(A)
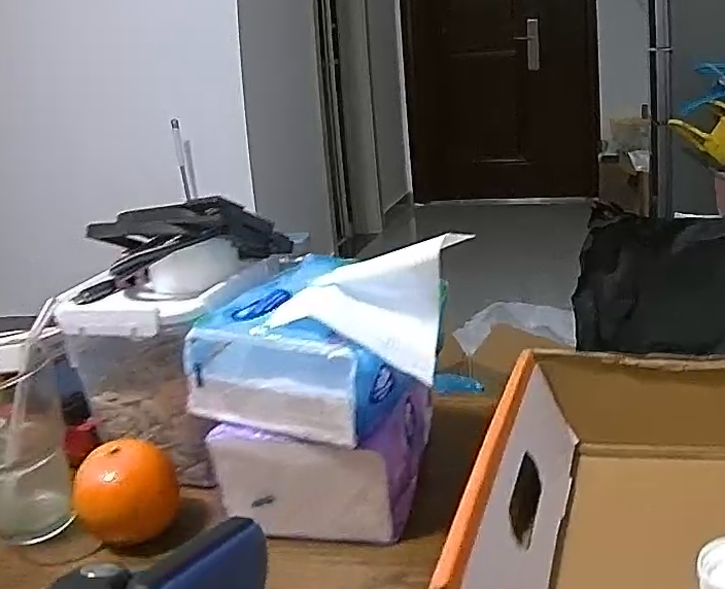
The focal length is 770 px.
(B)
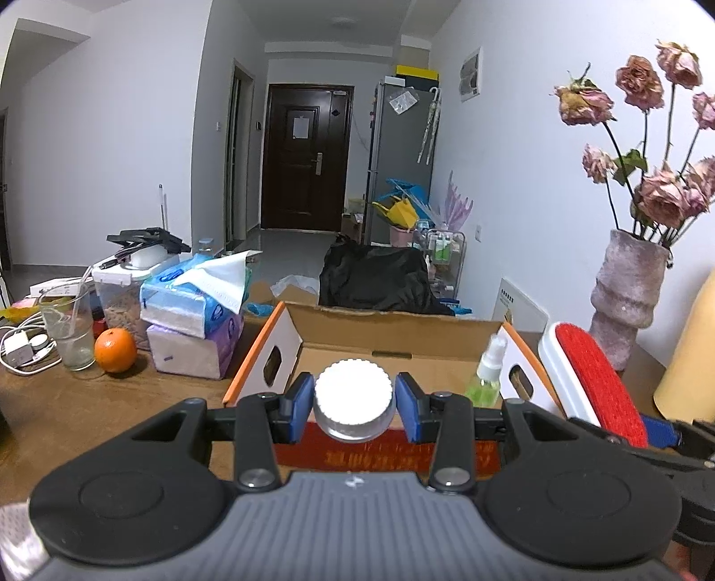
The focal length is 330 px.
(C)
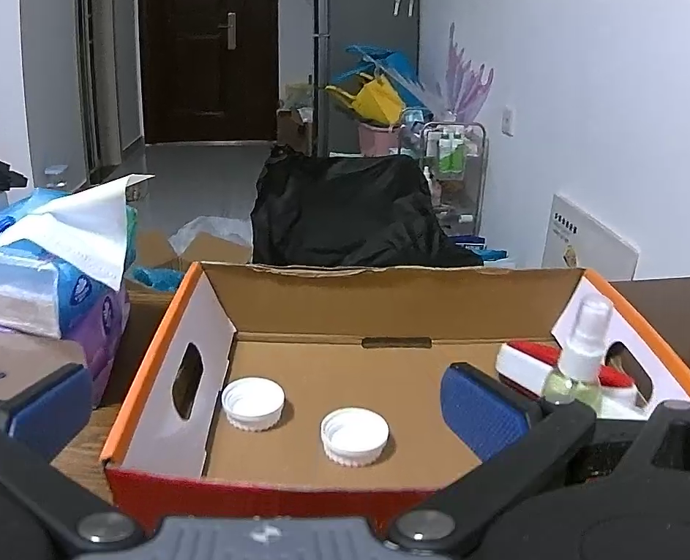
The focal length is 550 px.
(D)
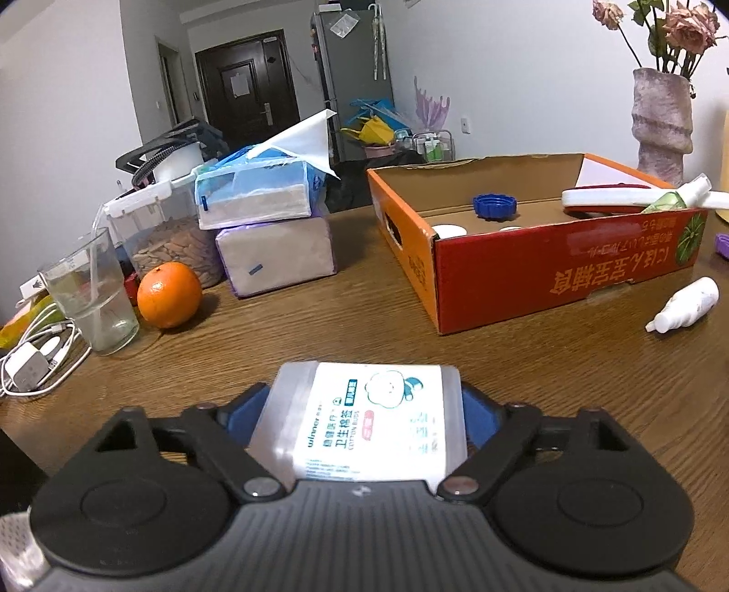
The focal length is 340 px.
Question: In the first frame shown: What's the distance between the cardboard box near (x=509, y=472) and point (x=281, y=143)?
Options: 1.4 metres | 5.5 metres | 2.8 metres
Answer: 2.8 metres

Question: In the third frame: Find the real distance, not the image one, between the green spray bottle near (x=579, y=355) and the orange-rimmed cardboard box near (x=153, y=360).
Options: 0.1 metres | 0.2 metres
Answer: 0.2 metres

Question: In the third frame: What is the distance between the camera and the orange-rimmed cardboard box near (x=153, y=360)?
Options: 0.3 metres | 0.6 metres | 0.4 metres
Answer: 0.3 metres

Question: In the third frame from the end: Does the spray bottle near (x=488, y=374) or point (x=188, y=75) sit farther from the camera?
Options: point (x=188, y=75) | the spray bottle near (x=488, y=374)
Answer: point (x=188, y=75)

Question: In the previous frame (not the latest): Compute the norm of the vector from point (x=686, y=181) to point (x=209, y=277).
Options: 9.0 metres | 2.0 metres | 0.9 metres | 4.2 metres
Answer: 0.9 metres

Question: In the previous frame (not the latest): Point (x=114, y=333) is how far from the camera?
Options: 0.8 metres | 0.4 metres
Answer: 0.4 metres

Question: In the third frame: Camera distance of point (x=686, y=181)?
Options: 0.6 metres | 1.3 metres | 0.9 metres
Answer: 0.9 metres

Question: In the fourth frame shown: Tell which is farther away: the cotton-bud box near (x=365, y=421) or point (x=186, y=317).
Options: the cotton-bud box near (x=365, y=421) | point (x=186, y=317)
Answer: point (x=186, y=317)

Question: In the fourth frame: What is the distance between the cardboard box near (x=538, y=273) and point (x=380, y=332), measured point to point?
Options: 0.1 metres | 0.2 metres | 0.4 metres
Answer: 0.1 metres

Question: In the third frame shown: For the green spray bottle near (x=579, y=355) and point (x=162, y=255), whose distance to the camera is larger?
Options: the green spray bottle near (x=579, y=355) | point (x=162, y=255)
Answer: point (x=162, y=255)

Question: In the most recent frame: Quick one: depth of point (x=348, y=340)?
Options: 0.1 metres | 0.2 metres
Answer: 0.2 metres

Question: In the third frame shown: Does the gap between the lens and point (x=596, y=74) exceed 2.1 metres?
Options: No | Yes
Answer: No

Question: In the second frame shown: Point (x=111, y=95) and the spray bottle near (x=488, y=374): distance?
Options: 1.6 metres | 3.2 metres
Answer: 3.2 metres

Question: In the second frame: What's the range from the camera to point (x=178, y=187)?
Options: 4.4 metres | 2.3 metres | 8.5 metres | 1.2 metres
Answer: 2.3 metres

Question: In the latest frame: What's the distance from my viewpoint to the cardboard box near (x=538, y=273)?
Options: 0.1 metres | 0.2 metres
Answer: 0.2 metres

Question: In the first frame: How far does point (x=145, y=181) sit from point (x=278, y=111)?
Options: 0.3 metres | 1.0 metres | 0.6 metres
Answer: 0.6 metres

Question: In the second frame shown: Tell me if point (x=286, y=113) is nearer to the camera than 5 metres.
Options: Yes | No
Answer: Yes

